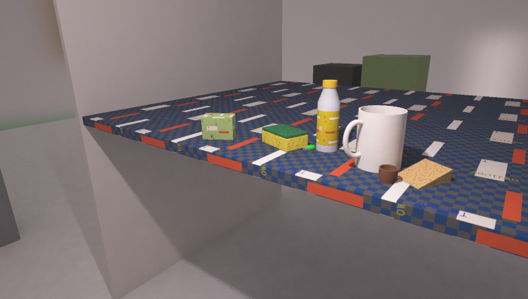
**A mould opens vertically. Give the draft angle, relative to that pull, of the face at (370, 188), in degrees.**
approximately 90 deg

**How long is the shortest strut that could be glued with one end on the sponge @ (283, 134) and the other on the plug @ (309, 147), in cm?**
approximately 1.0 centimetres

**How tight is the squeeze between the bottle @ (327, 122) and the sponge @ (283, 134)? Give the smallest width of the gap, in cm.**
approximately 1.9 centimetres

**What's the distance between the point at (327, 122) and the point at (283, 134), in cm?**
approximately 9.9 centimetres

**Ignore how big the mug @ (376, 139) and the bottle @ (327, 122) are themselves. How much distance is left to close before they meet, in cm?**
approximately 6.2 centimetres

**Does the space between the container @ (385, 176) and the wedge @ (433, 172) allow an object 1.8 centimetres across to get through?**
no

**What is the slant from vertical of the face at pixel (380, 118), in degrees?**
approximately 0 deg

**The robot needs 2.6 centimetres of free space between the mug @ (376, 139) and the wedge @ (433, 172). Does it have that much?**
no

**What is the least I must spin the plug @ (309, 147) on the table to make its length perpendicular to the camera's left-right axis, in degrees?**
approximately 53 deg

